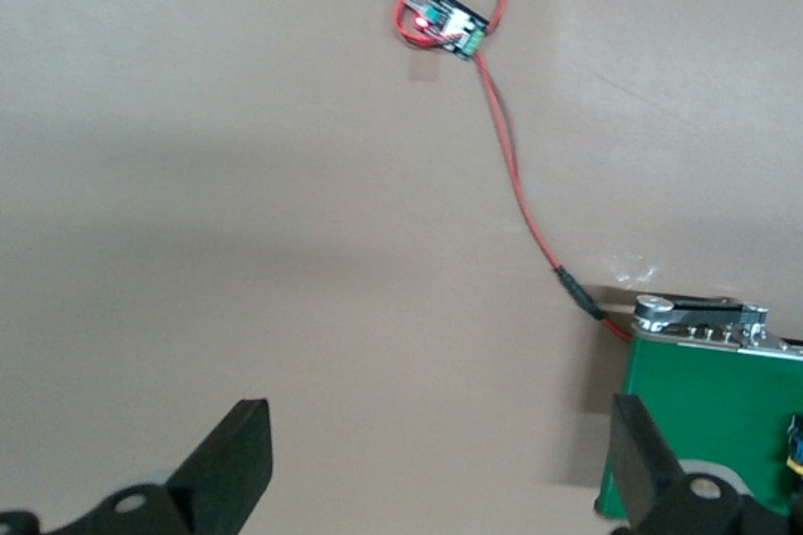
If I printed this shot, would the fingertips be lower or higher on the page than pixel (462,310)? lower
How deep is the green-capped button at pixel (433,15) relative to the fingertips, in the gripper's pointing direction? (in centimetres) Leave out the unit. 29.3
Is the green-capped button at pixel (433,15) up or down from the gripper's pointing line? up
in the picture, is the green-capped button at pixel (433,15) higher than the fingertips yes
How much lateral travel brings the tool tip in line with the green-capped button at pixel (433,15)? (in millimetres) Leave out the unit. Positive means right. -26
